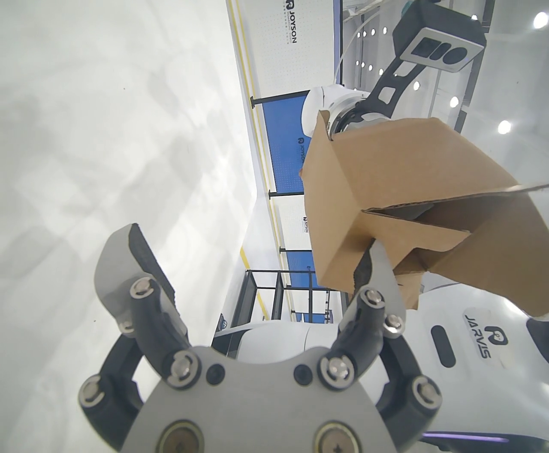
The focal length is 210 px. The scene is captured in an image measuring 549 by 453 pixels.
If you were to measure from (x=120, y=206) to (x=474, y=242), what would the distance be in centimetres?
27.1

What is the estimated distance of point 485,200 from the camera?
104 mm

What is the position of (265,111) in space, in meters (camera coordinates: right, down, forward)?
(0.046, -1.639, 2.804)

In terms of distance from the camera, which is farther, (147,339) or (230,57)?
(230,57)

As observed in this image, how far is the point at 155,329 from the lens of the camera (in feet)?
0.216

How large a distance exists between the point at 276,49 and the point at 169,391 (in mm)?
3125

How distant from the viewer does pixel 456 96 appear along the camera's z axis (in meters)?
3.612

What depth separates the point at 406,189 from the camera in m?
0.105

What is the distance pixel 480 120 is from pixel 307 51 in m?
3.447

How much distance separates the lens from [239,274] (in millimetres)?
2297

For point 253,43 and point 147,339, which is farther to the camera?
point 253,43

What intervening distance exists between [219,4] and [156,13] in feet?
0.878

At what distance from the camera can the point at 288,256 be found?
13.388 feet

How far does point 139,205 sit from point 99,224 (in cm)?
4.9

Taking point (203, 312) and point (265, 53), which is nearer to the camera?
point (203, 312)

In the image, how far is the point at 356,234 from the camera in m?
0.117

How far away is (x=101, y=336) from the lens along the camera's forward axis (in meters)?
0.167

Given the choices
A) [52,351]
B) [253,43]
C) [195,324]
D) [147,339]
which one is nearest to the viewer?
[147,339]

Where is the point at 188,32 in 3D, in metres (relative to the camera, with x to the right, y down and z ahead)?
(-0.110, -0.298, 0.290)

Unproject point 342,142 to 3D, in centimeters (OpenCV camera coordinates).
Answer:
(5.7, -6.2, 14.4)

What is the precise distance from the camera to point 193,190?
0.317m

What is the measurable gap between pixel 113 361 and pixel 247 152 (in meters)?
0.603

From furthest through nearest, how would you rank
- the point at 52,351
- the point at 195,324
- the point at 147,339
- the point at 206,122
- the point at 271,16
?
the point at 271,16 > the point at 206,122 > the point at 195,324 > the point at 52,351 > the point at 147,339
